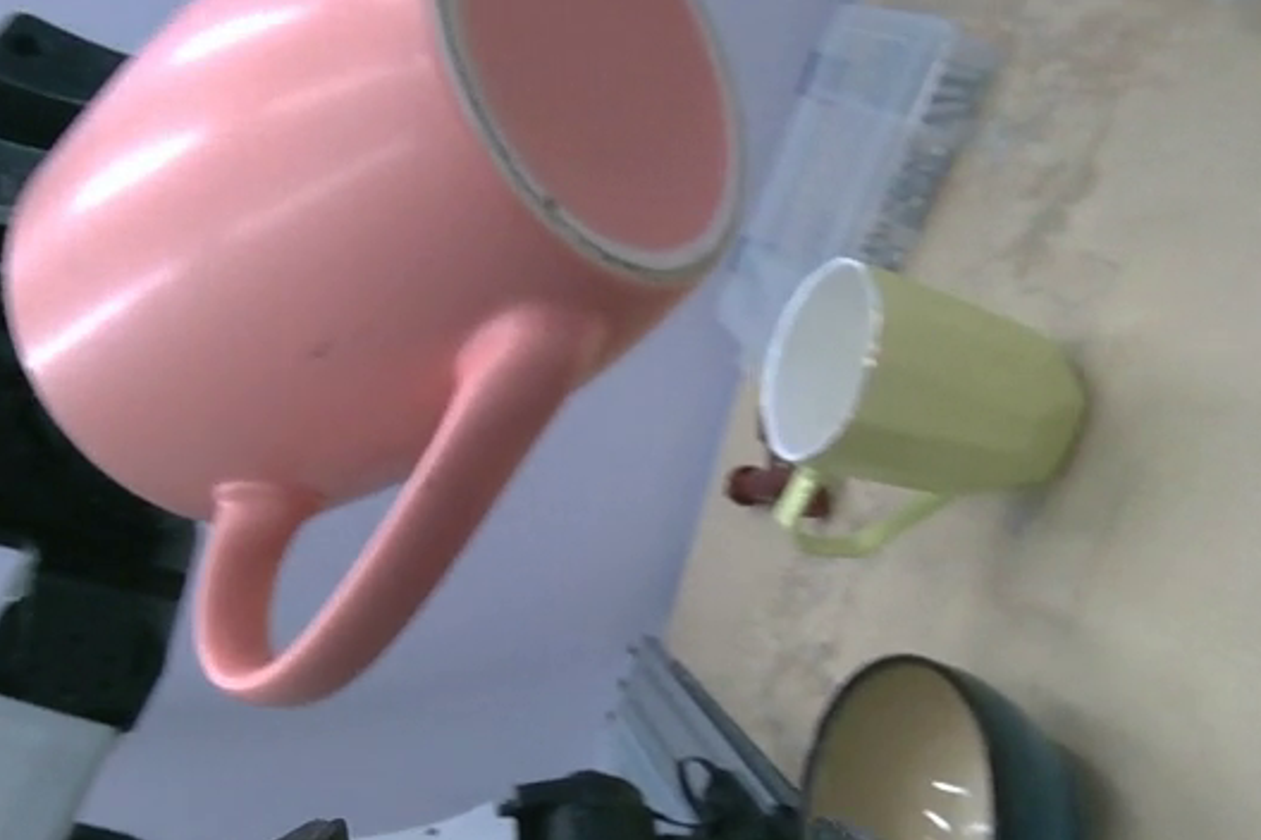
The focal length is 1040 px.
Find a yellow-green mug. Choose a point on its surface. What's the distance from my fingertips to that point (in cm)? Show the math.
Where the fingertips would meet: pixel (570, 827), depth ≈ 14.6 cm
Yellow-green mug: pixel (923, 397), depth ≈ 38.8 cm
Ahead = object depth − fingertip depth = 38.8 − 14.6 = 24.2 cm
Right of the fingertips ≈ 12.8 cm
Down from the fingertips ≈ -10.1 cm
Straight-line distance = √(ahead² + right² + down²) = √(24.2² + 12.8² + (-10.1)²) = 29.2 cm
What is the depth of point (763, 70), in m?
0.715
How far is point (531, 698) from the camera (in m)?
0.827
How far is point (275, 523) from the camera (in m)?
0.170
